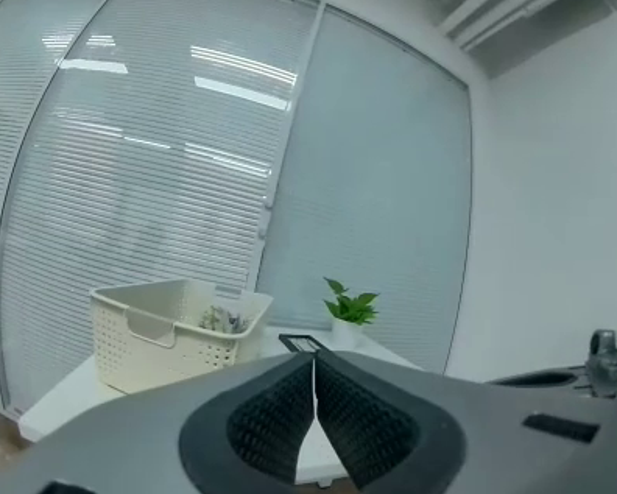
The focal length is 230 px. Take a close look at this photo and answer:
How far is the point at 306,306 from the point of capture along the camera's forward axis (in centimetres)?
87.6

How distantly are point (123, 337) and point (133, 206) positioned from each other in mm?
615

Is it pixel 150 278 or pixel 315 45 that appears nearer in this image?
pixel 150 278

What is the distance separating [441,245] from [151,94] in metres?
1.447

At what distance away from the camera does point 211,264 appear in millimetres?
777

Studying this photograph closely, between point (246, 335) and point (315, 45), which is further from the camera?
point (315, 45)

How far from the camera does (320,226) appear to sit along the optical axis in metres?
0.899

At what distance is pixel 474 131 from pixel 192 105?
1559mm

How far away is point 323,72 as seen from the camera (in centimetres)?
91.8

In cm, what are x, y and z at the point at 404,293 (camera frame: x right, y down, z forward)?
(43.5, 21.4, 101.0)

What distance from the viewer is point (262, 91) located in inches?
32.82

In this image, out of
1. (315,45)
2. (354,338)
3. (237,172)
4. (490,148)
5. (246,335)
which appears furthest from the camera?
(490,148)

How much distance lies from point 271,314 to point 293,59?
1076 millimetres

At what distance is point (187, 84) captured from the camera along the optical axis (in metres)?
0.748

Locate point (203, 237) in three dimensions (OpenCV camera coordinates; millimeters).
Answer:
(-362, -32, 771)

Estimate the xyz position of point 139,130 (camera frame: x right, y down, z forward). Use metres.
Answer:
(-0.618, -0.423, 0.700)

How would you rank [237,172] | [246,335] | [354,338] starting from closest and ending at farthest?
[246,335] < [354,338] < [237,172]

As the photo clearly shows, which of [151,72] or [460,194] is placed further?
[460,194]

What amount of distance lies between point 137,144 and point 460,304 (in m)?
1.648

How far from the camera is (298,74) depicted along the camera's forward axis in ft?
2.883

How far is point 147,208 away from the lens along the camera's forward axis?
715 mm

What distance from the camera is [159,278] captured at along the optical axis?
72.6cm

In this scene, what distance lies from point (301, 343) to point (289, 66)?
1090 millimetres
